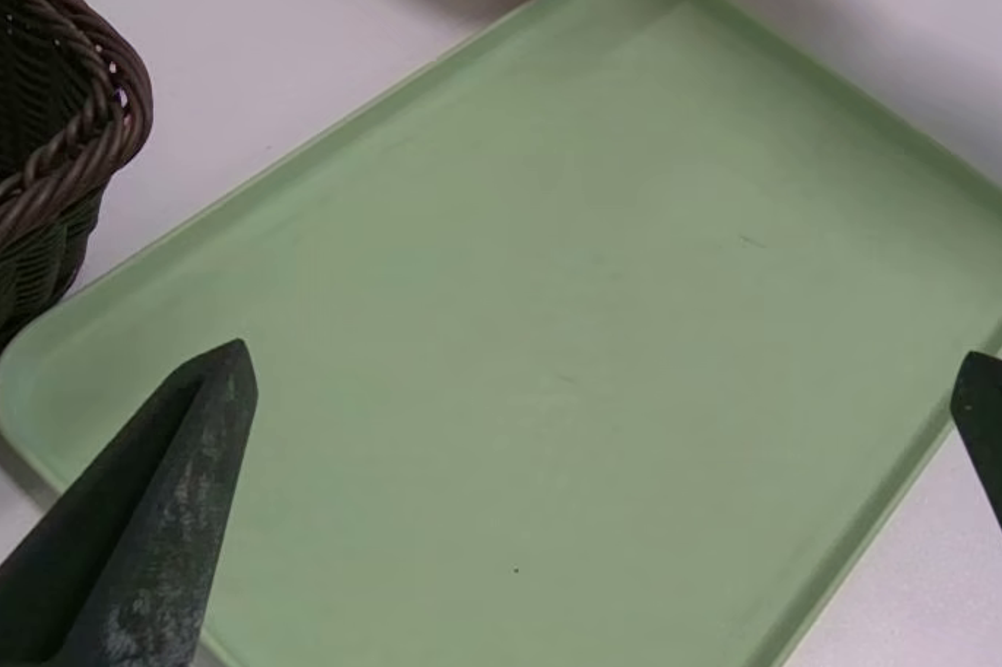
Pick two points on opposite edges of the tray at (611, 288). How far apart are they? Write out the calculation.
True span ≈ 27.3 cm
Opposite edges: (327, 132), (807, 622)
Apparent span = √((807 − 327)² + (622 − 132)²) = 686 px
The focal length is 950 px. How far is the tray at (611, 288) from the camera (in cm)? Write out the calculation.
Depth = focal length × true span ÷ apparent span = 950 × 27.3 ÷ 686 = 37.8 cm
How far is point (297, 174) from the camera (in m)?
0.39
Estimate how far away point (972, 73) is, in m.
0.49
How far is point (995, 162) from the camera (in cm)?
46.2
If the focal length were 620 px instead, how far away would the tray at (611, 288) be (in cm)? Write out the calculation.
Depth = focal length × true span ÷ apparent span = 620 × 27.3 ÷ 686 = 24.7 cm
